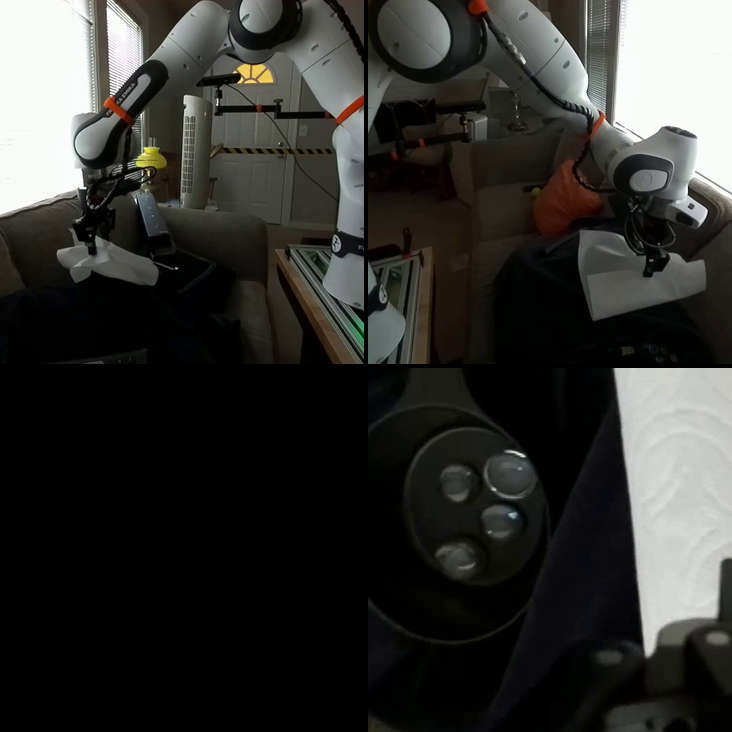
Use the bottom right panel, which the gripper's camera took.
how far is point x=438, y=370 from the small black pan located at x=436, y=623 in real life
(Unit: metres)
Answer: Around 0.103 metres.
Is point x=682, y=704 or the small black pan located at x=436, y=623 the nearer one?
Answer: Point x=682, y=704 is nearer.
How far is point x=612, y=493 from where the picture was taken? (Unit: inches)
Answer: Looks like 10.5 inches.
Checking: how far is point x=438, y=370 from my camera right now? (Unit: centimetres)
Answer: Approximately 26.8 centimetres.
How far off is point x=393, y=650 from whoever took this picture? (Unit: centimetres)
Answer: 33.2 centimetres, roughly.
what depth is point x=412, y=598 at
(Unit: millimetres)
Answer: Depth: 310 millimetres.
